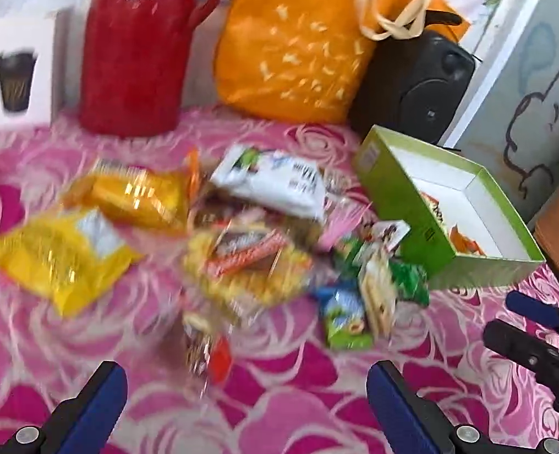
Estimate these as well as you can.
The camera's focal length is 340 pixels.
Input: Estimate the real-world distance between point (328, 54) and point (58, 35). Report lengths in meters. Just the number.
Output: 0.352
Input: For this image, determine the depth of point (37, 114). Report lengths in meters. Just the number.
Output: 0.322
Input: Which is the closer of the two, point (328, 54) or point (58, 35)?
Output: point (58, 35)
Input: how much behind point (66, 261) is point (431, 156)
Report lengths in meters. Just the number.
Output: 0.310
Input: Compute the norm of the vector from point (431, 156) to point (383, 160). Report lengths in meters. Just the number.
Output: 0.141
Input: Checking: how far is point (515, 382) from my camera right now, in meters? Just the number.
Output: 0.283
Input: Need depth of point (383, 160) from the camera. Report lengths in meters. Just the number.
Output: 0.400
